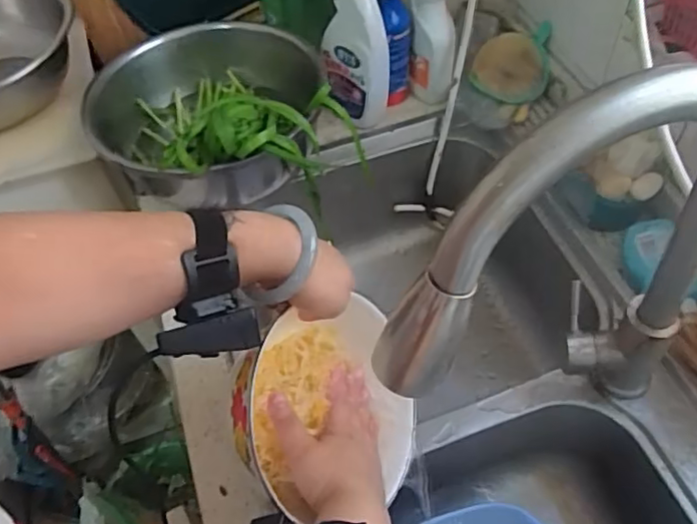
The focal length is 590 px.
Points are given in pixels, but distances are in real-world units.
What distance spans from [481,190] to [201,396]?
41.2 centimetres

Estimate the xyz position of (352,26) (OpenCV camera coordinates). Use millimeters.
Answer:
(5, -282, 728)

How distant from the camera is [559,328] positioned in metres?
0.821

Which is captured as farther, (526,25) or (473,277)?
(526,25)

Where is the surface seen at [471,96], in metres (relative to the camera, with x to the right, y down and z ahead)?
(0.174, -0.232, 0.839)

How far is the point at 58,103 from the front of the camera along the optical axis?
30.96 inches

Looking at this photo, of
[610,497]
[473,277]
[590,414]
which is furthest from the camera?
[610,497]

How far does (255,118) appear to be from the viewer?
2.080 feet

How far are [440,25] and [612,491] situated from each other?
0.616m

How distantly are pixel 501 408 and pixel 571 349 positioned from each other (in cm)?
9.9

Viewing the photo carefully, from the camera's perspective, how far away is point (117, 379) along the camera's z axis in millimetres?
1088

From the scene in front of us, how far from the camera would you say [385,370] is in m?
0.381

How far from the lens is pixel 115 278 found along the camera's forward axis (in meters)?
0.363

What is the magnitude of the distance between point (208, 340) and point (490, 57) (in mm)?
619

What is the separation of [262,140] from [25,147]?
0.345 metres

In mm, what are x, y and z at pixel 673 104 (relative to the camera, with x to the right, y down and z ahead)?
(154, -74, 277)

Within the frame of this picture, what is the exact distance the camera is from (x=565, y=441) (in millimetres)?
612

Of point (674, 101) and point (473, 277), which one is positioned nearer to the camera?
point (674, 101)

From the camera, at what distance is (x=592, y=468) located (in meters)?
0.652

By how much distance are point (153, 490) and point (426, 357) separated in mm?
946

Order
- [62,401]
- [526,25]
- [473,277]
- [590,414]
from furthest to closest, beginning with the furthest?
[62,401] → [526,25] → [590,414] → [473,277]

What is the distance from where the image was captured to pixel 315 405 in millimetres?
525

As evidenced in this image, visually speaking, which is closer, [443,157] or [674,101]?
[674,101]
